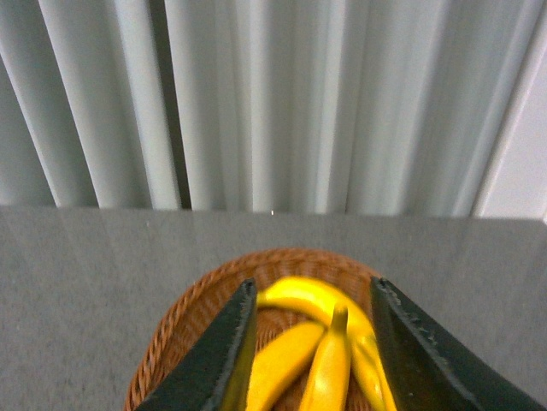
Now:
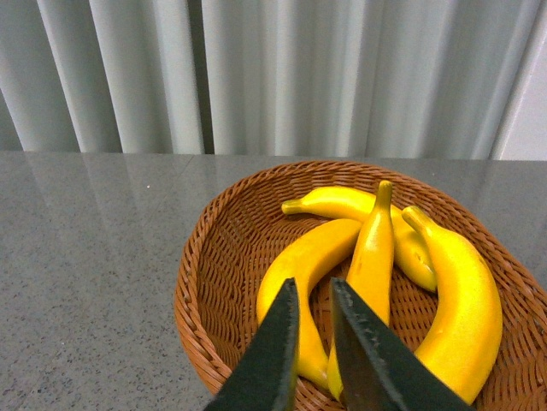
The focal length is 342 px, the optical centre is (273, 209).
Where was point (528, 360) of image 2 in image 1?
out of view
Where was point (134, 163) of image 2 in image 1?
[108, 222]
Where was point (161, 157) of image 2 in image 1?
[137, 215]
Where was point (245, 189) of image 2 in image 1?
[207, 289]
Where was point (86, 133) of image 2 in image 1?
[61, 188]
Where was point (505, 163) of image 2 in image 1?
[485, 224]
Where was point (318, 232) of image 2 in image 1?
[274, 351]
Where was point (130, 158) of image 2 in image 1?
[105, 216]
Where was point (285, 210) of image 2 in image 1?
hidden
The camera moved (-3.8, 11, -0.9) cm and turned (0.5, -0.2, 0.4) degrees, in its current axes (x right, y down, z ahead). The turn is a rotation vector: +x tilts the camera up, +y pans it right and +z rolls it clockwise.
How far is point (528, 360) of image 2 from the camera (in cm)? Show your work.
In image 1: out of view, so can't triangulate
Depth ≈ 20.2 cm
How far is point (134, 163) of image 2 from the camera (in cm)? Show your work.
In image 1: (108, 222)
Lens distortion: small
With the camera's turn undone = (108, 222) rotated by (-0.5, 0.2, -0.4) degrees = (110, 226)
Disparity in y = 226 - 163 = 63 px
Pixels from centre = 226 - 209 = 17 px
Depth = (focal length · move down - pixels from centre · move ahead) / disparity = (342 · 11 - 17 · (-0.9)) / 63 = (3762 - (-15.3)) / 63 = 3777.3 / 63 = 60.0 cm
